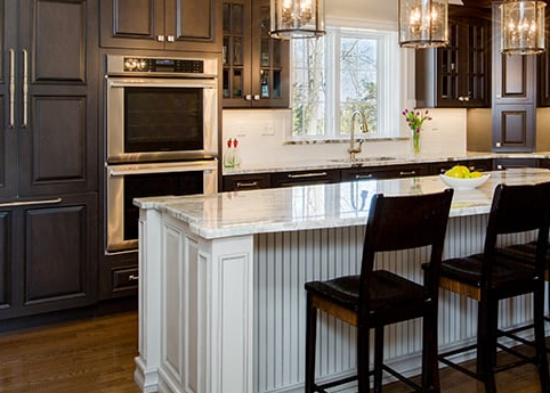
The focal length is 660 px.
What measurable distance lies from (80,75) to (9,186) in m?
0.80

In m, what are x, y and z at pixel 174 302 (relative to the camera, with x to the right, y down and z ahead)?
(-0.43, 0.46, 2.95)

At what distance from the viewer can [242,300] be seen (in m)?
2.40

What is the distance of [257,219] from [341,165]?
3.16m

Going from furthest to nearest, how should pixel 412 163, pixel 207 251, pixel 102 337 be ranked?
1. pixel 412 163
2. pixel 102 337
3. pixel 207 251

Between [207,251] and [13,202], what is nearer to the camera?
[207,251]

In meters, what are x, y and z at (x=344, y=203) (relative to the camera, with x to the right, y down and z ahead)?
(0.30, 0.03, 2.84)

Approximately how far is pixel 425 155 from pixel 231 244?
168 inches

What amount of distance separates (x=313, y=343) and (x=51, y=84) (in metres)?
2.54

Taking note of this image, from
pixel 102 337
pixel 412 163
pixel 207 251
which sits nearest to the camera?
pixel 207 251

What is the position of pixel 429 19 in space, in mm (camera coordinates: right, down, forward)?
(731, -836, 3026)

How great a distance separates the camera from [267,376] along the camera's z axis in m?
2.88

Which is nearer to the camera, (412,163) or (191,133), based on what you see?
(191,133)

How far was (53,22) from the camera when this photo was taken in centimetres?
422

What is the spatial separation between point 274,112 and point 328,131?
616 mm

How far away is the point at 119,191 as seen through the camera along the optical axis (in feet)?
14.5

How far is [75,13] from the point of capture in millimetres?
4276

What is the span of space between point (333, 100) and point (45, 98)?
267 cm

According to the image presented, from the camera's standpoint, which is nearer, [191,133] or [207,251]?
[207,251]

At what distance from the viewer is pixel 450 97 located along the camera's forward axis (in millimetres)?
6239

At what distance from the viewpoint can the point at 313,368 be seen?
2702 millimetres

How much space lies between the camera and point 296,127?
5916 mm

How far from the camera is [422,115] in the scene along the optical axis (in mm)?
6371
